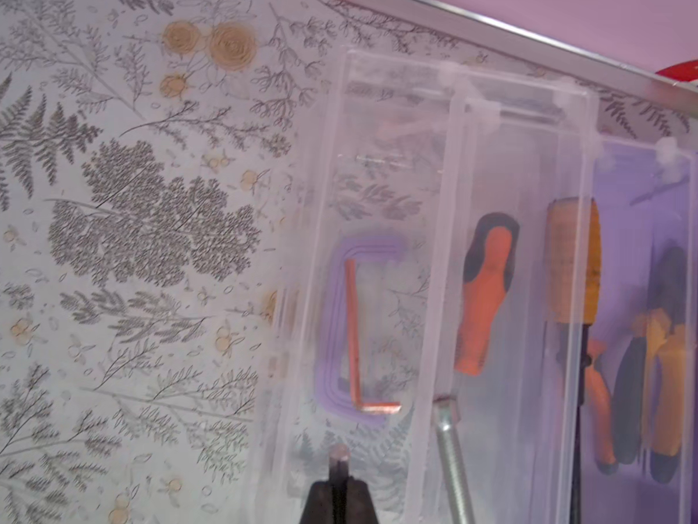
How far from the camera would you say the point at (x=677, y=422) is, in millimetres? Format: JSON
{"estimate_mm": 275}
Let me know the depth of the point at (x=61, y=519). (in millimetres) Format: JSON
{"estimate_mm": 260}
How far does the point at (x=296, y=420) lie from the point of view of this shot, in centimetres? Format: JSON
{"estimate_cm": 28.2}
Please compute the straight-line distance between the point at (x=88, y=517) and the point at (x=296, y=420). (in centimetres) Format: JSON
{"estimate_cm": 15.6}
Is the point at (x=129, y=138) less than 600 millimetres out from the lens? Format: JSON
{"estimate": true}
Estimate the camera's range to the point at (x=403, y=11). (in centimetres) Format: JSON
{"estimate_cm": 34.6}
